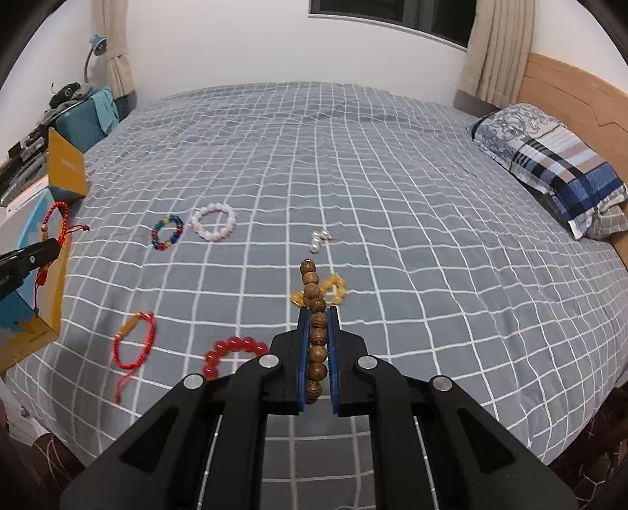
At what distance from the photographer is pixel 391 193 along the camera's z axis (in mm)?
404

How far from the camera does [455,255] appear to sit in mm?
304

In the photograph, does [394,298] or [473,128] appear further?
[473,128]

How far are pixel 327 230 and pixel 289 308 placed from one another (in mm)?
125

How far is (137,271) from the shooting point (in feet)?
0.820

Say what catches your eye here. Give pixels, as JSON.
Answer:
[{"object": "amber bead bracelet", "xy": [334, 290]}, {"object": "pink-white bead bracelet", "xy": [214, 221]}, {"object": "multicoloured bead bracelet", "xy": [168, 232]}, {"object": "red bead bracelet", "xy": [230, 353]}, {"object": "brown wooden bead bracelet", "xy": [314, 297]}, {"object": "plaid pillow", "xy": [550, 165]}]

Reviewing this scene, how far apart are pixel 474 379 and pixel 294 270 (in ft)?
0.758

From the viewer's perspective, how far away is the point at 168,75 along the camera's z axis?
78.8 cm

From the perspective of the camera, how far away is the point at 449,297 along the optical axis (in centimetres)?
25.7

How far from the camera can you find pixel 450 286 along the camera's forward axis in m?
0.269

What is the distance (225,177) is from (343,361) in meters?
0.428

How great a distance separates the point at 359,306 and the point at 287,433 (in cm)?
14.4

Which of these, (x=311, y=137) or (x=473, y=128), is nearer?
(x=311, y=137)

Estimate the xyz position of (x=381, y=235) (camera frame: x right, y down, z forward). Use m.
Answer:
(0.082, -0.027, 0.322)

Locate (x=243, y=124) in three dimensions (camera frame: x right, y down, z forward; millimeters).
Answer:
(-249, -420, 669)

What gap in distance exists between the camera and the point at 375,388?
0.205 feet

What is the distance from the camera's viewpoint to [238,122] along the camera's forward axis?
0.681m

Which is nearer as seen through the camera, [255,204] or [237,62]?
[255,204]
